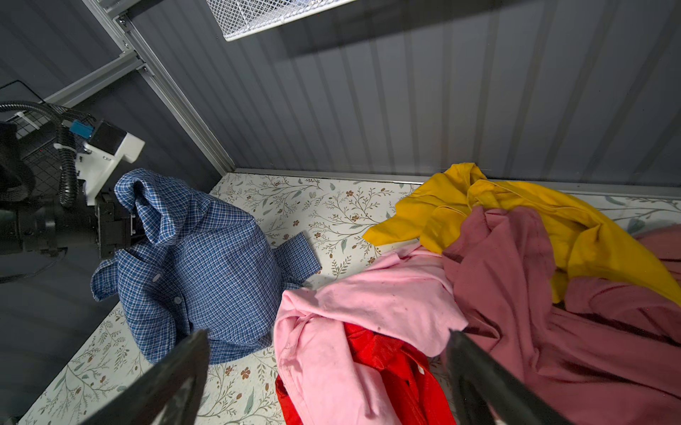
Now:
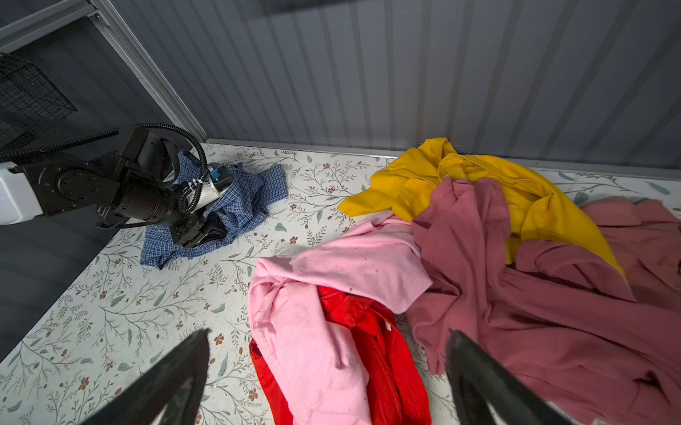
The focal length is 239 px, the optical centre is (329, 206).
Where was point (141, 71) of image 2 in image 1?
[179, 111]
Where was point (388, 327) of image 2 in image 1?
[421, 371]
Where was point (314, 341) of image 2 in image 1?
[342, 385]
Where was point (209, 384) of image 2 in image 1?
[235, 421]
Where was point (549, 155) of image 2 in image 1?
[593, 177]
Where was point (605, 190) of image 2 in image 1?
[665, 216]
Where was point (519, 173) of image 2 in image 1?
[559, 201]
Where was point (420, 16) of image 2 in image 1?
[440, 48]
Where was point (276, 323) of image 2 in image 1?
[303, 361]
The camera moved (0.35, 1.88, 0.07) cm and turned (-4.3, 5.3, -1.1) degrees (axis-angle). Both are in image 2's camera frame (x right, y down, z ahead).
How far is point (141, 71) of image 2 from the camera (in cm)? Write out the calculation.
Match in image 1: (179, 111)
Lens distortion: small, but non-square pixels can throw off triangulation
Depth ≈ 64.9 cm
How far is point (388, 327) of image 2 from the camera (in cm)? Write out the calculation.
Match in image 1: (421, 371)
Lens distortion: small, but non-square pixels can throw off triangulation
Depth ≈ 31.5 cm
